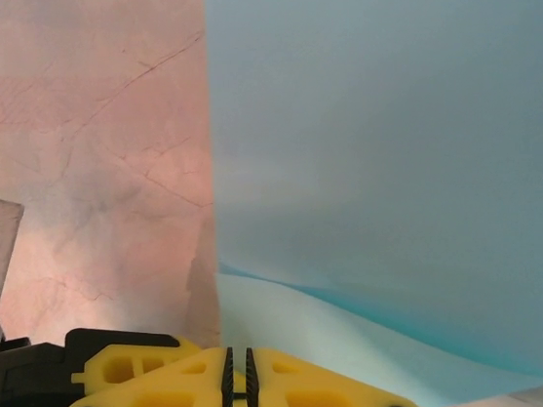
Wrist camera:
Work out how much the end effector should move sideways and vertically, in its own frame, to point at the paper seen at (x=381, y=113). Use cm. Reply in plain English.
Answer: In the gripper's frame, pointing the fingers straight at the paper seen at (x=381, y=113) calls for a shift of 3.3cm right and 5.6cm up.
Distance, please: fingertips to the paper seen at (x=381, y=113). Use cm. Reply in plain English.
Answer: The paper seen at (x=381, y=113) sits 6.9cm from the gripper's fingertips.
